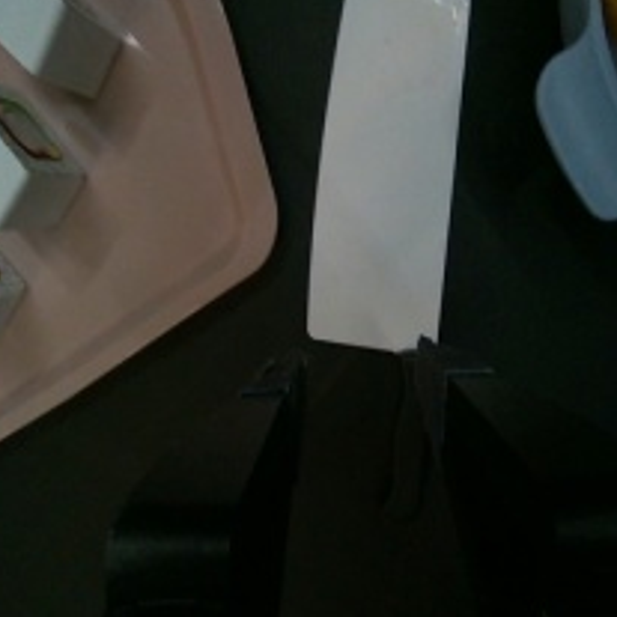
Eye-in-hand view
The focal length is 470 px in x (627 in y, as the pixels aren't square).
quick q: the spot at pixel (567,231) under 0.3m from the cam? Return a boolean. true
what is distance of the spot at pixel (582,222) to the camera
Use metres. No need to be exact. 0.17
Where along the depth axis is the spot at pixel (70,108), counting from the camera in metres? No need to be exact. 0.20
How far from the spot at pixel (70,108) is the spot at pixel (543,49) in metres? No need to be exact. 0.19
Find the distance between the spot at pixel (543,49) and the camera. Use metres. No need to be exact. 0.17
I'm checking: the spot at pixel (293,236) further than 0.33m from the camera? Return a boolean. false
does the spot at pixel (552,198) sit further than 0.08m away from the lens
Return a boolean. true
